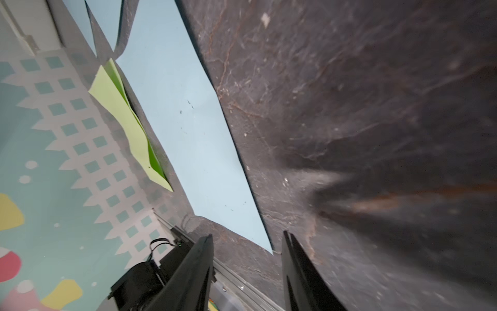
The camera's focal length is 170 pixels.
Operator: Give the two-axis move, ignoring depth, that centers the gripper on the light blue paper located at x=159, y=63.
Robot: 7.5cm left, then 8.4cm up.
Operator: Estimate the distance between the camera and the sheet located at x=107, y=89.
Robot: 28.2cm.
Operator: I need the approach-axis distance from the fingertips to the light blue paper located at x=159, y=63.
Robot: 10.4cm.
Operator: What two moves in the plane at right angles to the fingers would put the TCP in line with the sheet located at x=107, y=89?
Robot: 22.4cm left, then 4.5cm up.
